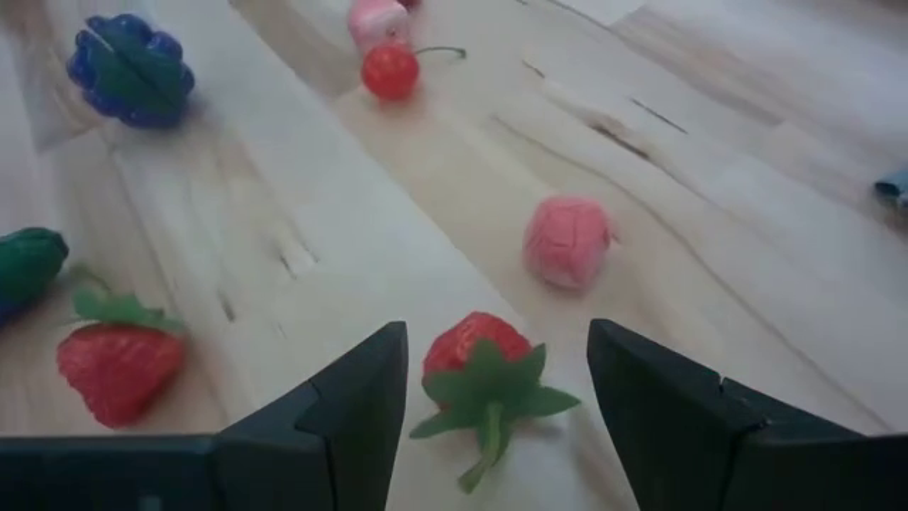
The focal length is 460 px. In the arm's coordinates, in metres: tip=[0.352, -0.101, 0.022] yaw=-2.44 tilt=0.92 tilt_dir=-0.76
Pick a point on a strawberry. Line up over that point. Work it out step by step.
Strawberry: at (480, 361)
Going straight down, the gripper lands at: (502, 346)
Offset right in the picture ≈ -0.005 m
Offset up in the picture ≈ -0.003 m
Picture right, in the arm's axes = (cos(yaw), sin(yaw)) = (cos(-2.44), sin(-2.44)) = (-0.764, -0.645)
Picture up, in the arm's axes = (-sin(yaw), cos(yaw)) = (0.645, -0.764)
Move = offset right * picture right + offset up * picture up = -0.005 * (-0.764, -0.645) + (-0.003) * (0.645, -0.764) = (0.002, 0.006) m
Goal = tip + move = (0.352, -0.101) + (0.002, 0.006) = (0.354, -0.095) m
Length of the move = sqrt(0.002^2 + 0.006^2) = 0.006 m
Lined up to begin with (within 0.02 m)? 0.006 < 0.02, so yes
